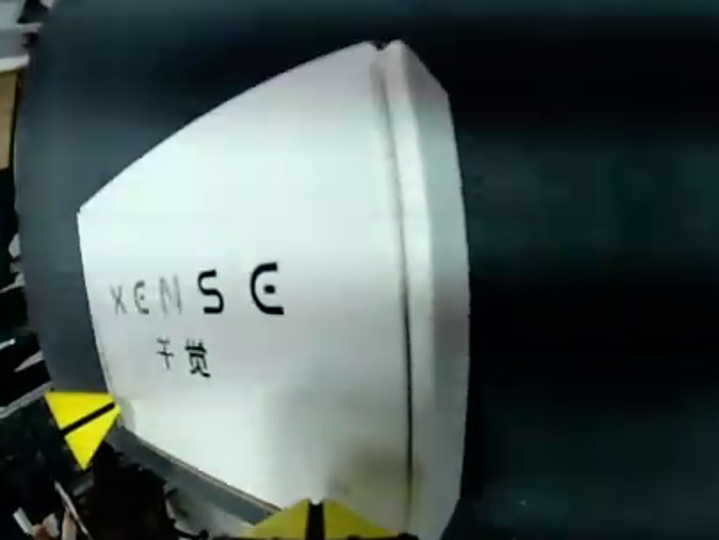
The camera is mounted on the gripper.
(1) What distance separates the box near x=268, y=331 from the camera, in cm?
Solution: around 10.6cm
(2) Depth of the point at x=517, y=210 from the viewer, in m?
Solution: around 0.105m
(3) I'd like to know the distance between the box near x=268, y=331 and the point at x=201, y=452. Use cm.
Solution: around 7.8cm
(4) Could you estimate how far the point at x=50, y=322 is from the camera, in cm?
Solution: around 39.9cm
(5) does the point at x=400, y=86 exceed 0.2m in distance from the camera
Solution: no
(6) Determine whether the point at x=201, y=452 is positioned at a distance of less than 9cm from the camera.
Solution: no
